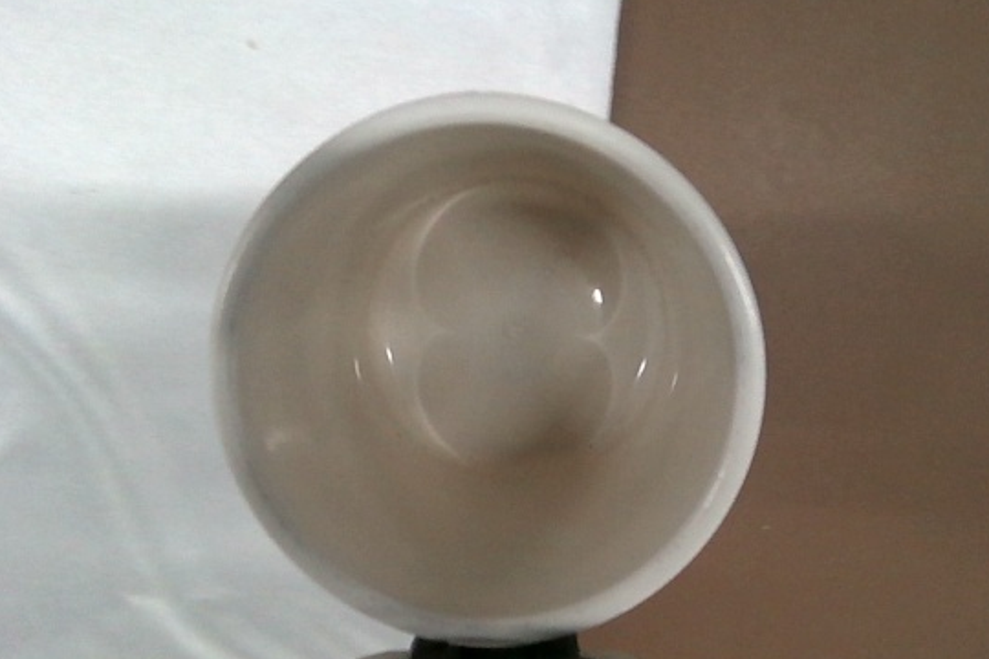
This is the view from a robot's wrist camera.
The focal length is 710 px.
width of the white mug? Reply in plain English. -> The breadth of the white mug is about 0.101 m.
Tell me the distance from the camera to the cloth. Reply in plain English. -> From the viewpoint of this photo, the cloth is 0.285 m away.
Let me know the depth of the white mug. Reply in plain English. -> In camera coordinates, the white mug has a depth of 0.192 m.
